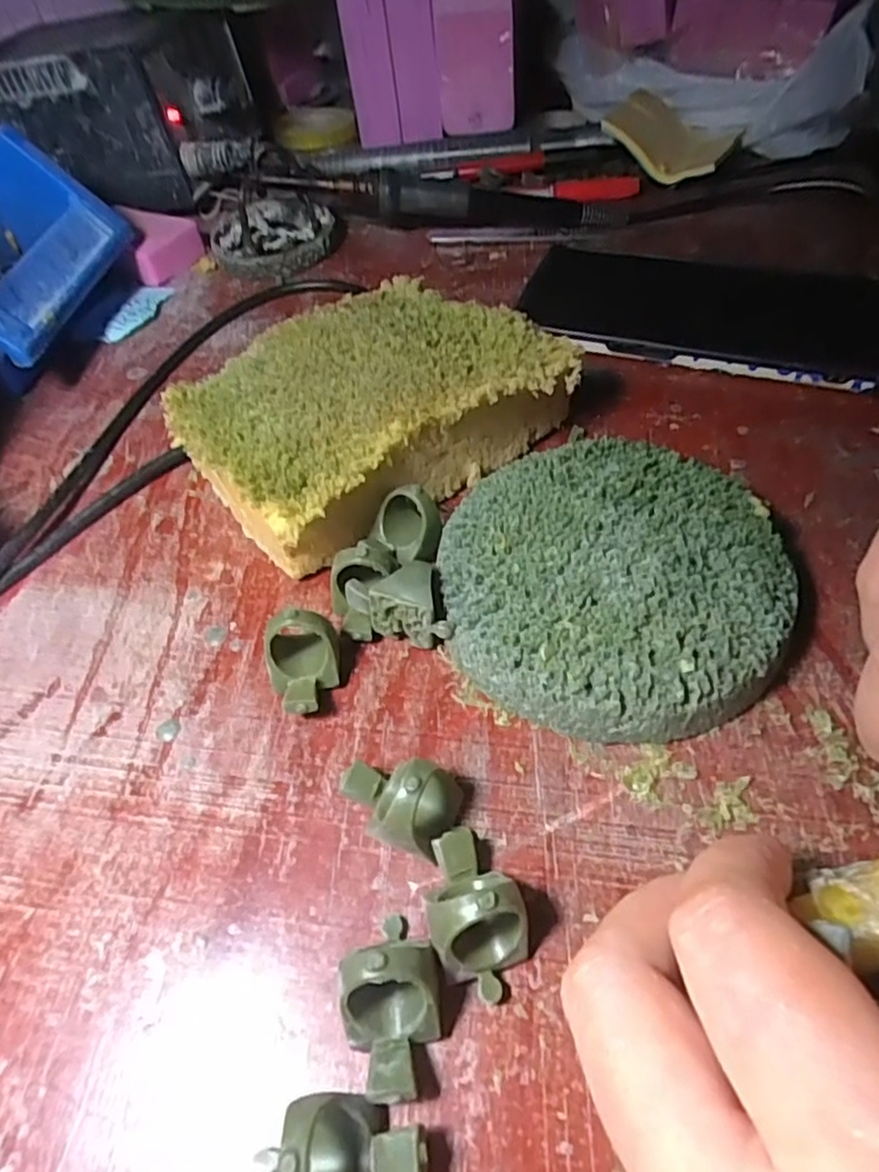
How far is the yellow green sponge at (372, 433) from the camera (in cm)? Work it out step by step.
Edge pixels: (238, 525), (569, 339)
True size ≈ 14.3 cm
Apparent size = √((569 − 238)² + (525 − 339)²) = 380 px
Focal length ≈ 670 px
Depth = focal length × true size / apparent size = 670 × 14.3 / 380 = 25.2 cm
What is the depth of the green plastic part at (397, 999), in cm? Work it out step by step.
Edge pixels: (387, 918), (393, 1104)
True size ≈ 3.9 cm
Apparent size = √((393 − 387)² + (1104 − 918)²) = 186 px
Depth = focal length × true size / apparent size = 670 × 3.9 / 186 = 14.0 cm
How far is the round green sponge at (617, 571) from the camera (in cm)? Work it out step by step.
Edge pixels: (440, 591), (799, 591)
True size ≈ 11.0 cm
Apparent size = 799 − 440 = 359 px
Depth = focal length × true size / apparent size = 670 × 11.0 / 359 = 20.5 cm
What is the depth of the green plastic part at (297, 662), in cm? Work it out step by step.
Edge pixels: (302, 609), (302, 715)
True size ≈ 3.1 cm
Apparent size = 715 − 609 = 106 px
Depth = focal length × true size / apparent size = 670 × 3.1 / 106 = 19.6 cm
